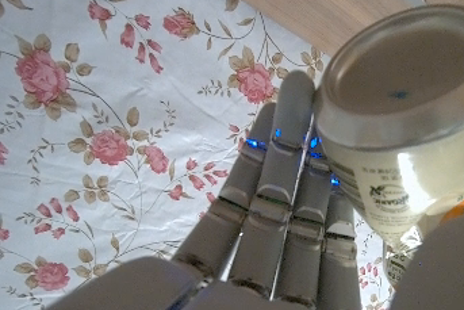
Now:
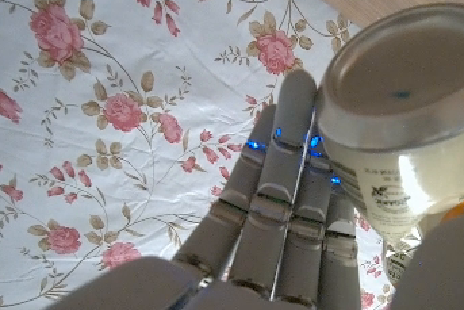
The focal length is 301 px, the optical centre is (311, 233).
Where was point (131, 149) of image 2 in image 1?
[118, 182]
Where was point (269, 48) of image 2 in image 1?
[249, 79]
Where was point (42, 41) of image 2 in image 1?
[28, 84]
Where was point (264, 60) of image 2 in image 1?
[244, 91]
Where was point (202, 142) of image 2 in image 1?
[188, 171]
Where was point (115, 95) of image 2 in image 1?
[102, 131]
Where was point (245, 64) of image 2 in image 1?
[227, 95]
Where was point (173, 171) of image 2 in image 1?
[161, 200]
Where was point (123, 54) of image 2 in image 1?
[109, 93]
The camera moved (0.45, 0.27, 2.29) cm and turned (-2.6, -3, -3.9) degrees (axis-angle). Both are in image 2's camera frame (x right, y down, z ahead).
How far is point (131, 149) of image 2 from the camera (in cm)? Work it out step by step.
Same point in image 1: (118, 182)
Lens distortion: small, but non-square pixels can throw off triangulation
Depth ≈ 46.9 cm
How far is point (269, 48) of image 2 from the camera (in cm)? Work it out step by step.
Same point in image 1: (249, 79)
Lens distortion: small, but non-square pixels can throw off triangulation
Depth ≈ 46.2 cm
